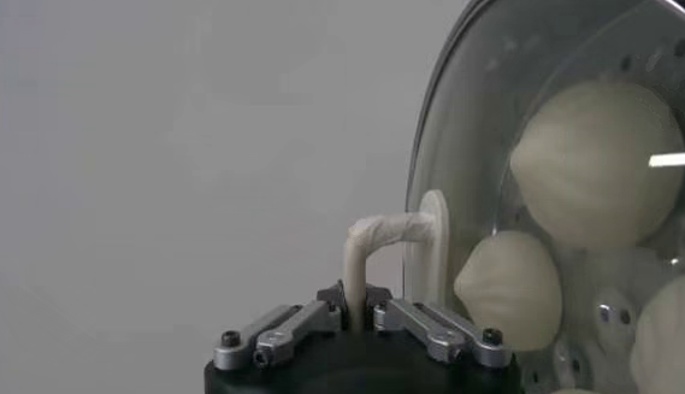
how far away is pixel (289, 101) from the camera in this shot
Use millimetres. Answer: around 480 millimetres
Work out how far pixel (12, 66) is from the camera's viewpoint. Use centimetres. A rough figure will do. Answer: around 45 centimetres
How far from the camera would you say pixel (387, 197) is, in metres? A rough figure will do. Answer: around 0.50 metres
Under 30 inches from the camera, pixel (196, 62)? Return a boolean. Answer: true
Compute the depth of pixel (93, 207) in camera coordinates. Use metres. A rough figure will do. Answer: around 0.45 metres
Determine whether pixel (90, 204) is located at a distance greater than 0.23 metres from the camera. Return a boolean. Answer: true
